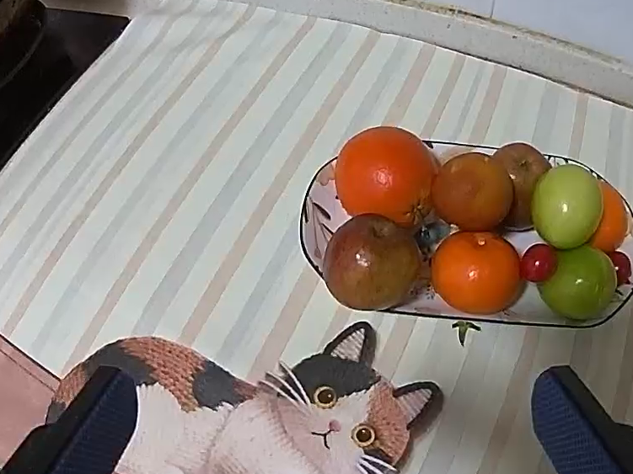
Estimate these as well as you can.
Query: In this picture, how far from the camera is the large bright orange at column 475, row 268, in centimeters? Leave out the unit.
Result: 33.1
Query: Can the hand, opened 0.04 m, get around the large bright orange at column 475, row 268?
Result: No
